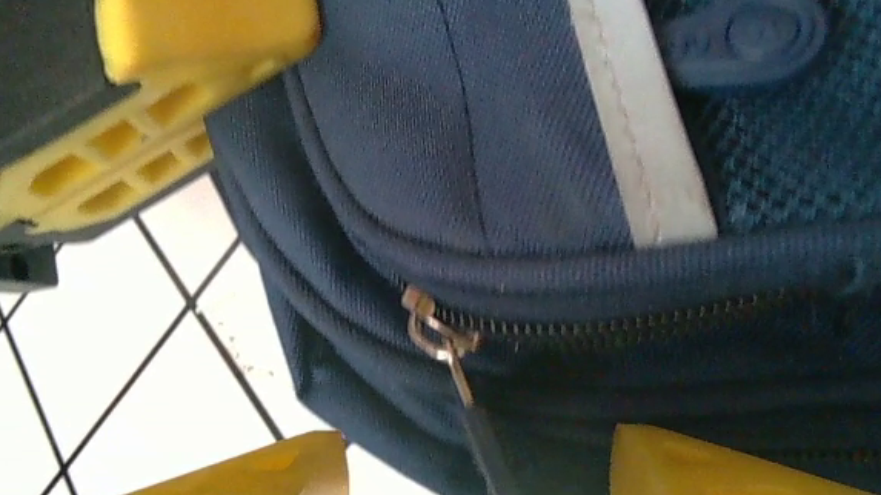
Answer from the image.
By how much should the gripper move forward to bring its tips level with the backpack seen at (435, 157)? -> about 2.8 cm
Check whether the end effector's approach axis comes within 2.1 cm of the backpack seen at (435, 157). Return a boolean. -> false
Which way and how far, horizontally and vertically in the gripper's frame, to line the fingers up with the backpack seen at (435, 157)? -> 0.7 cm to the left / 3.9 cm up
